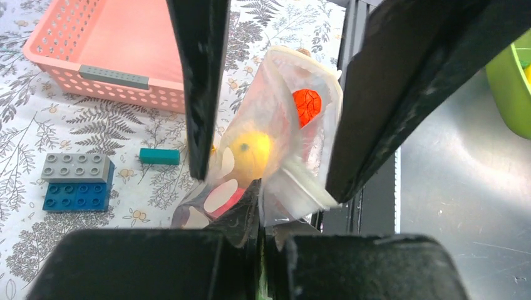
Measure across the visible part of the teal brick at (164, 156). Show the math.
Actual span ≈ 5.2 cm
Edges: (139, 155), (179, 157)
Span in the image = √((179 − 139)² + (157 − 155)²) = 40 px
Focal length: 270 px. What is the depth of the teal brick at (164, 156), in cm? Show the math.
Distance from the camera = focal length × actual span / span in the image = 270 × 5.2 / 40 = 35.1 cm
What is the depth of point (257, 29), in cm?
53.0
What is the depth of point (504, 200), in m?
0.487
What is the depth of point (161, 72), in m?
0.438
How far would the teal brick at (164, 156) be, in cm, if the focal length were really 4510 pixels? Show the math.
Distance from the camera = focal length × actual span / span in the image = 4510 × 5.2 / 40 = 586.3 cm
